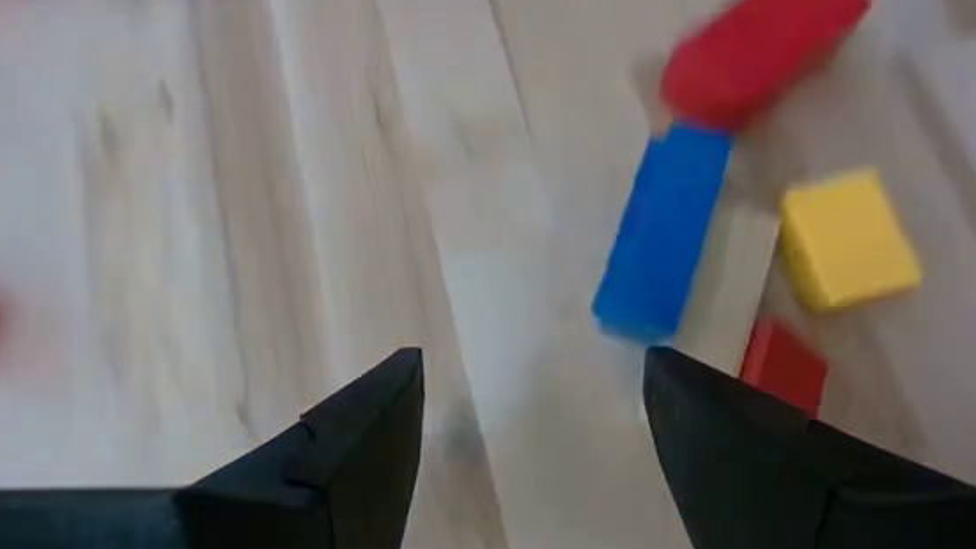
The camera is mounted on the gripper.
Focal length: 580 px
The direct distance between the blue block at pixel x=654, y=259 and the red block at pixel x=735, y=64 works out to 71 millimeters.
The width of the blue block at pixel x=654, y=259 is 24 millimeters.
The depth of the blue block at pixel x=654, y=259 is 167 millimeters.
